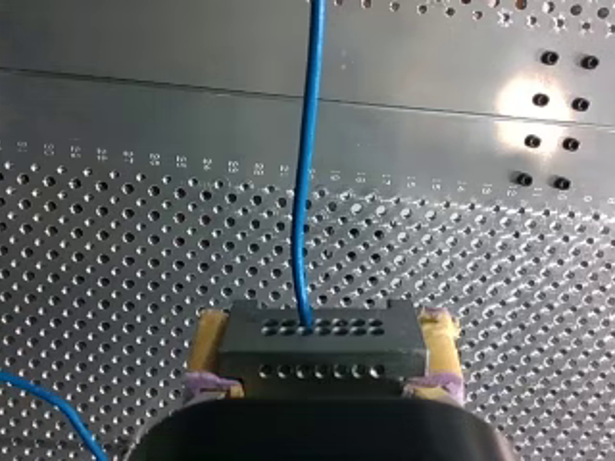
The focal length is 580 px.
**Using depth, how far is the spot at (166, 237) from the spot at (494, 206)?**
About 24.2 cm apart.

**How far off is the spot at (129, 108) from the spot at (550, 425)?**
Approximately 40.7 cm.

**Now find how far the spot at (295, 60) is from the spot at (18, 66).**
Somewhere around 18.7 cm.

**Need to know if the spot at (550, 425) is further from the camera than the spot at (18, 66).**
Yes.

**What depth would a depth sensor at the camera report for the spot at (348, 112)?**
That's 40.5 cm.

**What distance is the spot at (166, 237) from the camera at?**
Maybe 42.6 cm.

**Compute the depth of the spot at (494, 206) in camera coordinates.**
I'd estimate 42.2 cm.

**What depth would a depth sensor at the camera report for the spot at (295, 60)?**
I'd estimate 39.8 cm.

